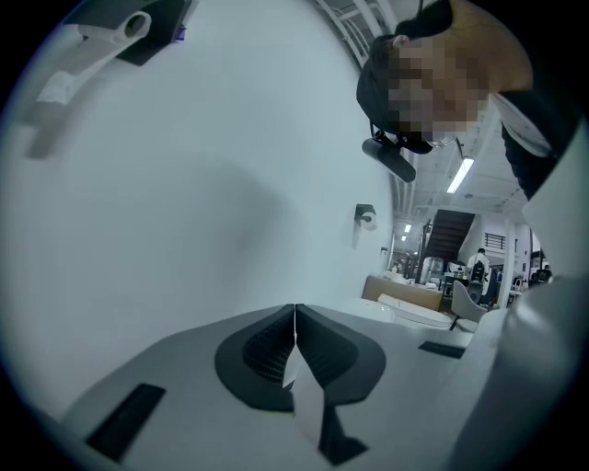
As seen in the photo, which lies farther from the camera: the wall at (183, 183) or the spot at (333, 281)?

spot at (333, 281)

Can you tell how far the spot at (197, 250) is from the camera? (Unit: centimeters) Number only.

20.8

Which of these two is further from the camera: the spot at (246, 300), the spot at (250, 137)?

spot at (246, 300)

Estimate, in the real 3D scene, the distance from the spot at (403, 196) to the wall at (183, 183). (Unit: centimeters) Number only.

390.9

